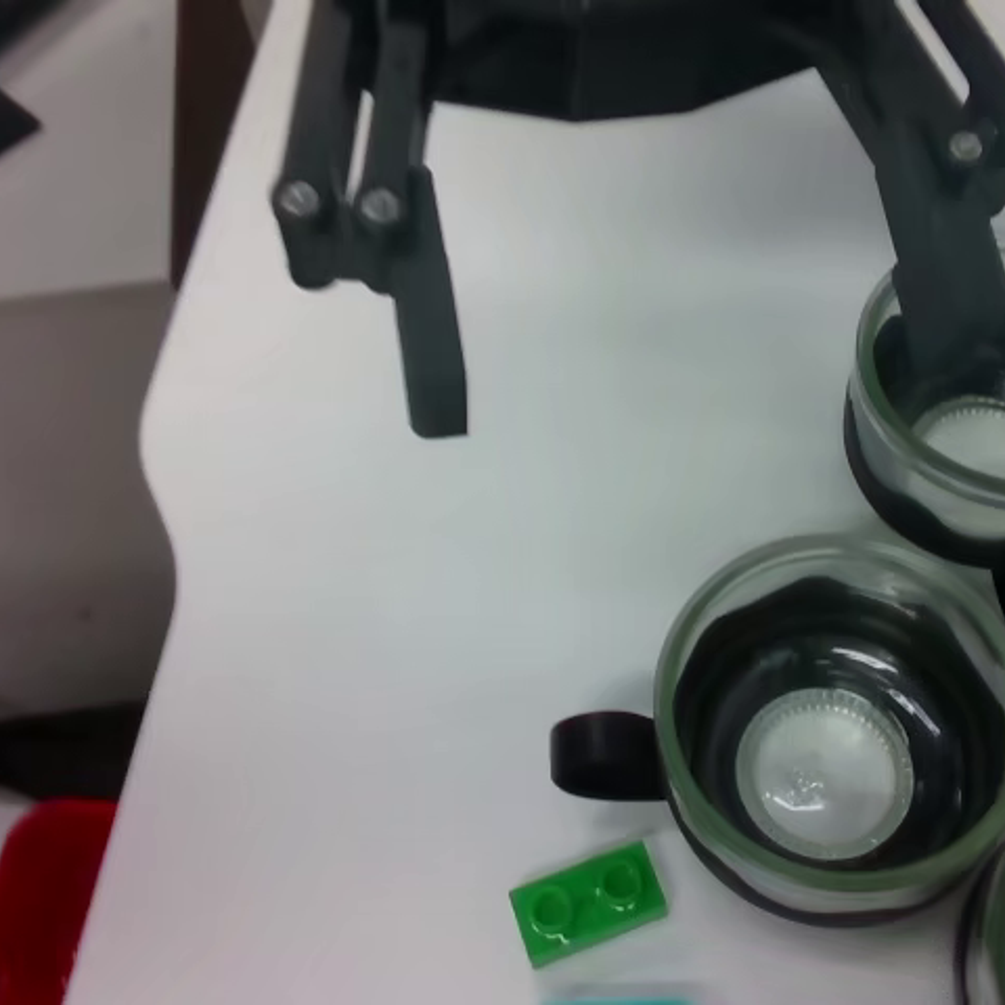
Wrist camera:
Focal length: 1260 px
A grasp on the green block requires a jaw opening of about 1.6 cm.
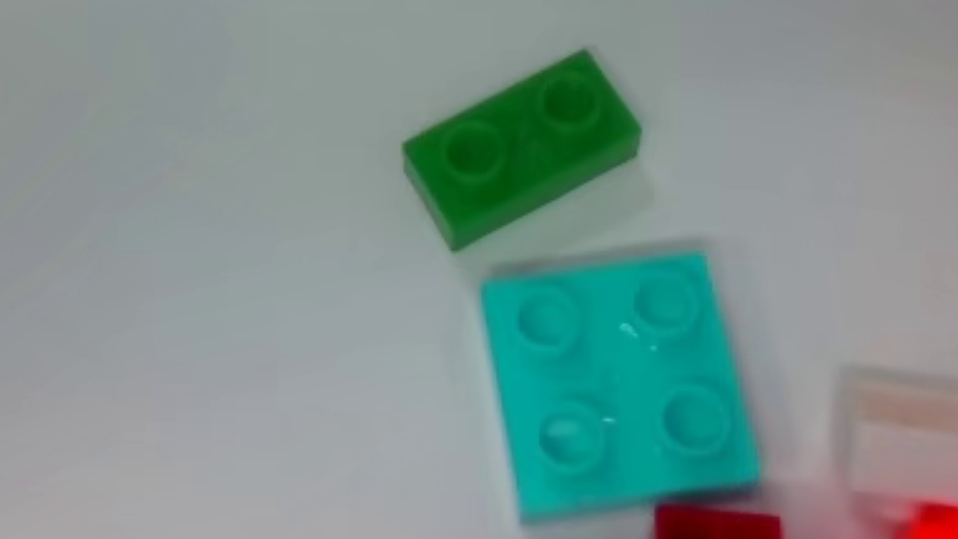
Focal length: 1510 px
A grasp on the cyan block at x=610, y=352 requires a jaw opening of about 3.1 cm.
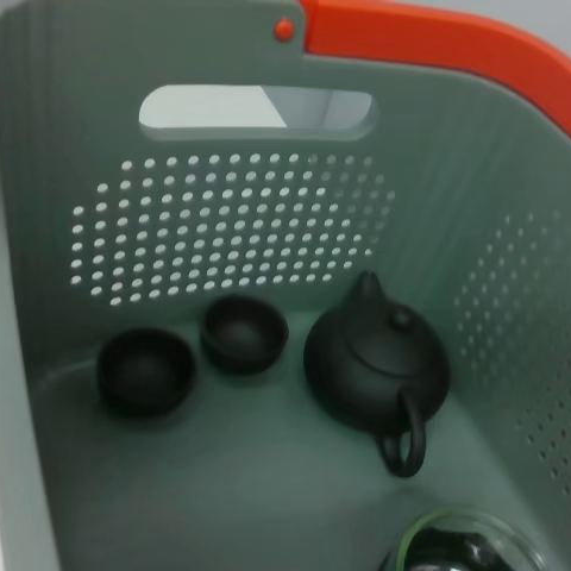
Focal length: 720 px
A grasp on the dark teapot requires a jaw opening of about 8.2 cm.
